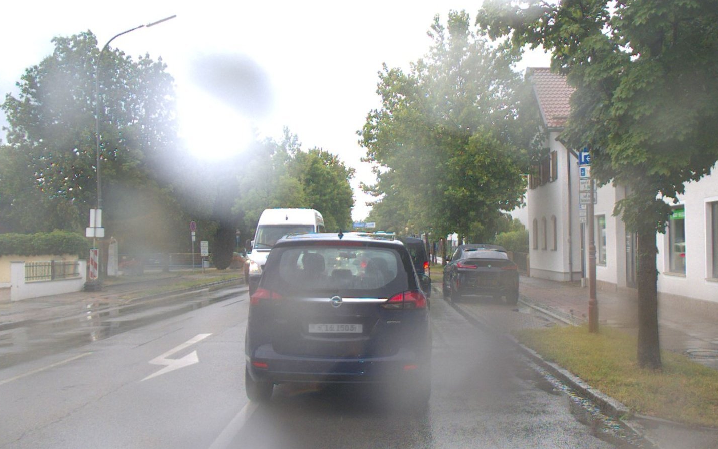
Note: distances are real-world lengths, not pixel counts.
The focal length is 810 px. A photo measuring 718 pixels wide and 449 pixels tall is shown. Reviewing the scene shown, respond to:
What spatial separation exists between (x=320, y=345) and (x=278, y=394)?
1.79ft

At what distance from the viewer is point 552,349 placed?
11.2 meters

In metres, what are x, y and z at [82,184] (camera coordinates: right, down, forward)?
(-12.24, -1.68, 36.59)

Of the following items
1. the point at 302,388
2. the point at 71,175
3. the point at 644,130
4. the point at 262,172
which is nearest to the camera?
the point at 302,388

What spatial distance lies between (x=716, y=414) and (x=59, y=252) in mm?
27707

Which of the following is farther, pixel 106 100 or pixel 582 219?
pixel 106 100

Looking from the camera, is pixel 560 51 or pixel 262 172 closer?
pixel 560 51

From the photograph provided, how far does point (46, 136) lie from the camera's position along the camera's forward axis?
3668cm

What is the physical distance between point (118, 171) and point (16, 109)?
5.37m

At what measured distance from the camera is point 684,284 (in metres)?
19.0

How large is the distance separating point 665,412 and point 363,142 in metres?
29.2

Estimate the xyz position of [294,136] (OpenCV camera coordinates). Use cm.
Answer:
(-490, -643, 6256)

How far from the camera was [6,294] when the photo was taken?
28.8 m

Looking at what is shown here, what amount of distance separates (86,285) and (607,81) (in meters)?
25.2

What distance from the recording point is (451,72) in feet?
131

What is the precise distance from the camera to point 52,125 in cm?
3728

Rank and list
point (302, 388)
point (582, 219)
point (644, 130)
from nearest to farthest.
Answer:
point (302, 388)
point (644, 130)
point (582, 219)

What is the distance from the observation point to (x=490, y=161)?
32.8 metres

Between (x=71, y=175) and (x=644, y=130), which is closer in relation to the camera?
(x=644, y=130)

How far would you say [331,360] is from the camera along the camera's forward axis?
23.4 feet

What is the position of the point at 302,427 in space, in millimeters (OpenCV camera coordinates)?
(-490, 1676, 7010)

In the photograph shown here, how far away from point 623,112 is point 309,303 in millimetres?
3855

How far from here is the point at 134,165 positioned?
35996 mm
